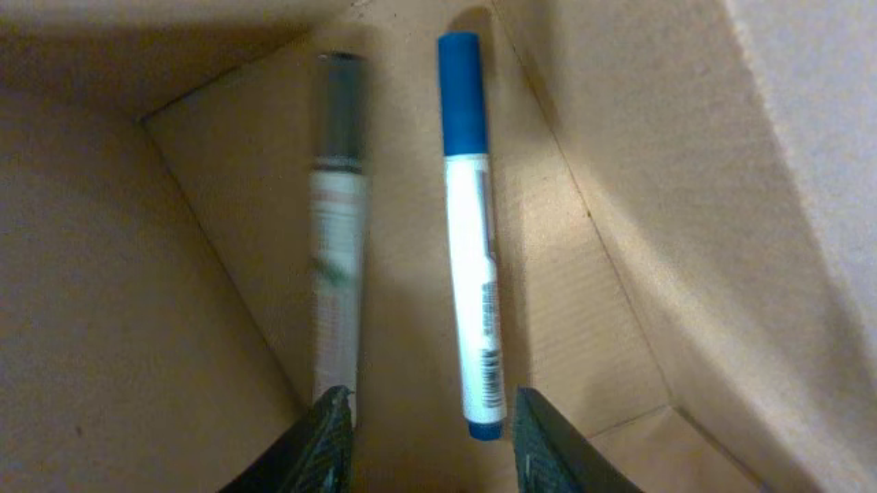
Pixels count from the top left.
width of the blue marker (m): 0.014
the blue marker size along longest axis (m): 0.136
